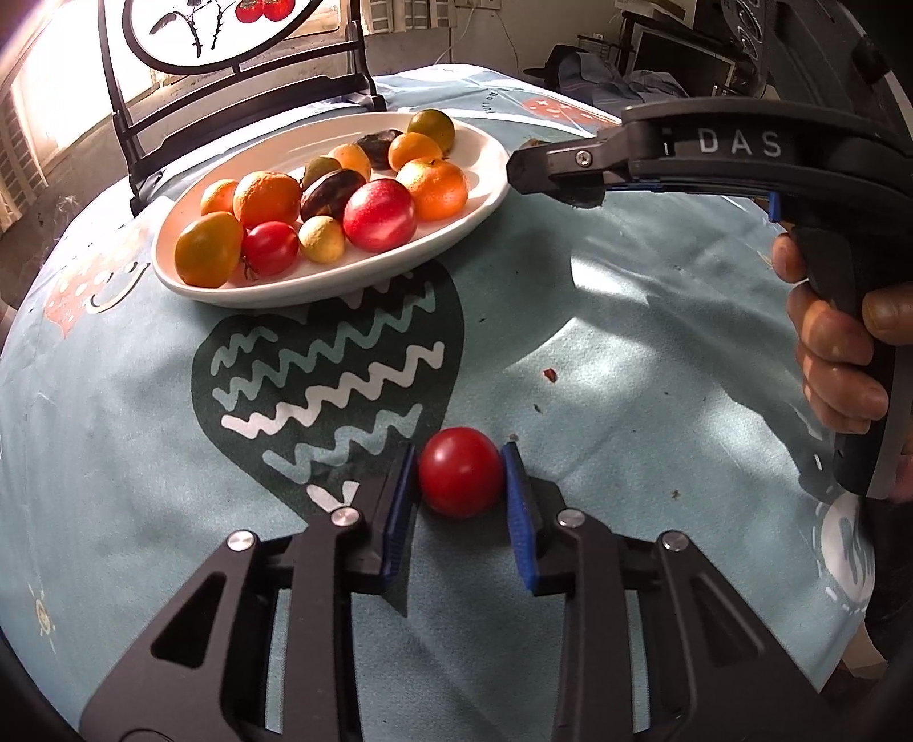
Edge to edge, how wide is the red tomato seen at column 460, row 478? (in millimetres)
28 millimetres
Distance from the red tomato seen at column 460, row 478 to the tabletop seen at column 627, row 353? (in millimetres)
105 millimetres
